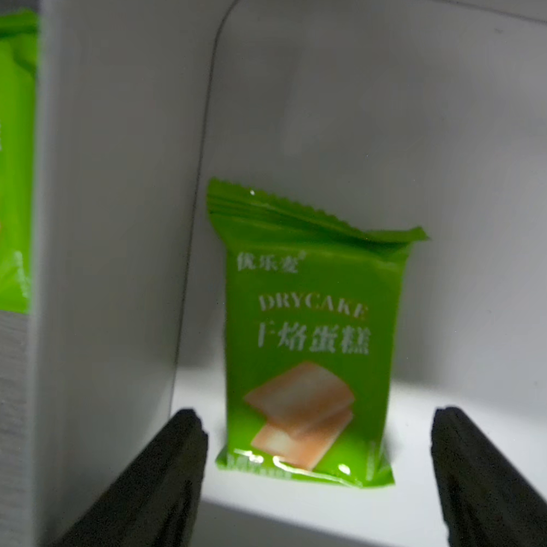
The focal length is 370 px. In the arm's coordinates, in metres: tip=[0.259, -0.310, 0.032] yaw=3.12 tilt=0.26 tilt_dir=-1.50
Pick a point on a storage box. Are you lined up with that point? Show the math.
Storage box: pixel (536, 81)
Going straight down, the gripper lands at: (305, 434)
Error right in the picture ≈ 0.054 m
Error up in the picture ≈ 0.082 m
Picture right, in the arm's axes = (cos(yaw), sin(yaw)) = (cos(3.12), sin(3.12)) = (-1.000, 0.022)
Picture up, in the arm's axes = (-sin(yaw), cos(yaw)) = (-0.022, -1.000)
Move = error right × picture right + error up × picture up = 0.054 × (-1.000, 0.022) + 0.082 × (-0.022, -1.000) = (-0.056, -0.081) m
Goal = tip + move = (0.259, -0.310) + (-0.056, -0.081) = (0.203, -0.391) m
Distance to move = √((-0.056)² + (-0.081)²) = 0.098 m
Lined up (within 0.02 m)? 0.098 ≥ 0.02, so no
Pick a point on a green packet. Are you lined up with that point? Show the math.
Green packet: pixel (314, 275)
Going straight down, the gripper lands at: (305, 434)
Error right in the picture ≈ 0.002 m
Error up in the picture ≈ 0.040 m
Picture right, in the arm's axes = (cos(yaw), sin(yaw)) = (cos(3.12), sin(3.12)) = (-1.000, 0.022)
Picture up, in the arm's axes = (-sin(yaw), cos(yaw)) = (-0.022, -1.000)
Move = error right × picture right + error up × picture up = 0.002 × (-1.000, 0.022) + 0.040 × (-0.022, -1.000) = (-0.003, -0.040) m
Goal = tip + move = (0.259, -0.310) + (-0.003, -0.040) = (0.256, -0.350) m
Distance to move = √((-0.003)² + (-0.040)²) = 0.040 m
Lined up (within 0.02 m)? 0.040 ≥ 0.02, so no
